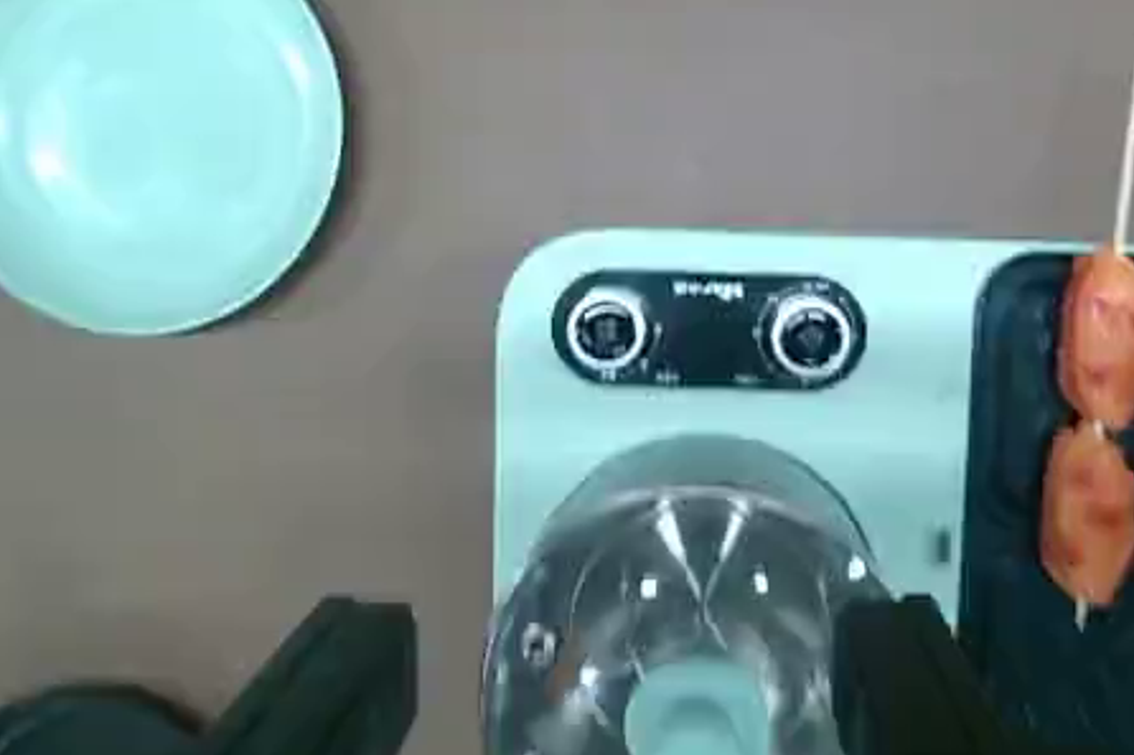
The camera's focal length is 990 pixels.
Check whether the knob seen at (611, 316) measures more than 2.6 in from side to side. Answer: no
